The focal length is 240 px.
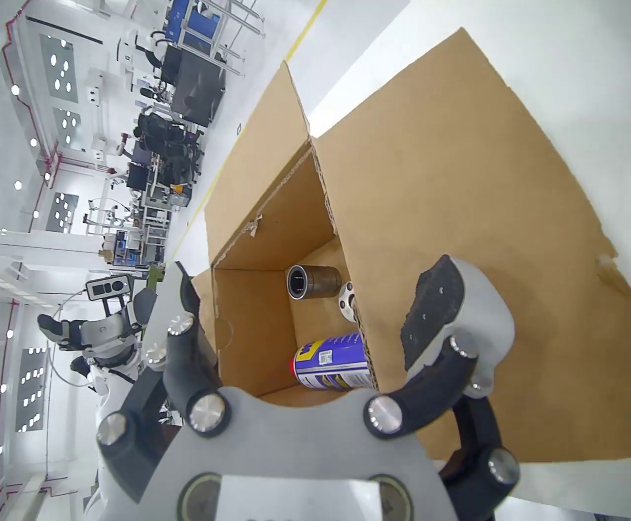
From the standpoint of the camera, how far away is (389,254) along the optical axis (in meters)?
0.169

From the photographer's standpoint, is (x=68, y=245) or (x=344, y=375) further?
(x=68, y=245)

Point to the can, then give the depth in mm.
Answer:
[333,362], 306 mm

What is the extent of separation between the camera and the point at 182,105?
3427 millimetres

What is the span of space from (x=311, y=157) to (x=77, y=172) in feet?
24.411

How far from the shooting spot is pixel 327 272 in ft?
1.214

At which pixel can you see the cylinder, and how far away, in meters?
(313, 281), 0.350 meters

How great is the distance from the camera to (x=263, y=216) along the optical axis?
0.989 feet

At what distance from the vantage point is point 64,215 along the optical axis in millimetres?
4948

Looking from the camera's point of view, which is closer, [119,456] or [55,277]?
[119,456]

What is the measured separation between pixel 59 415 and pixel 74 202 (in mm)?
4447

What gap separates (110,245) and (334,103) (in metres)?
6.399

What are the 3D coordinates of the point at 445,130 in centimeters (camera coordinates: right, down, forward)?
(9.0, -8.1, 14.9)

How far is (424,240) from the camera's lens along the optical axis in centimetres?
15.3

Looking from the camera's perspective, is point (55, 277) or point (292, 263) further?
point (55, 277)

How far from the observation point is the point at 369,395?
61mm

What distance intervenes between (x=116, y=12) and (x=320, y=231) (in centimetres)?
587.8

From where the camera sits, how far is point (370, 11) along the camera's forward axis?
125.4cm

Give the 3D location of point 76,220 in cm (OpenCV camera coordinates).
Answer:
(-525.9, -76.4, 504.2)

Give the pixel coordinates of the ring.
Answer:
[346,301]
